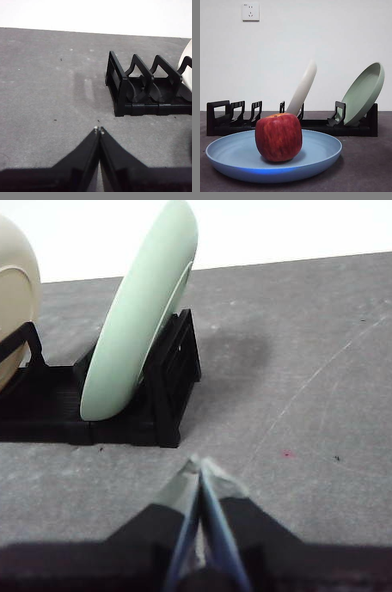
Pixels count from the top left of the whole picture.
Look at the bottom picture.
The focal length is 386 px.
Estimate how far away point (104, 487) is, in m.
0.299
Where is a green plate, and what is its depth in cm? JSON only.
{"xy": [138, 317], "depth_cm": 24.2}
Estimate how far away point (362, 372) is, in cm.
37.9
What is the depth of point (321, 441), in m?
0.308
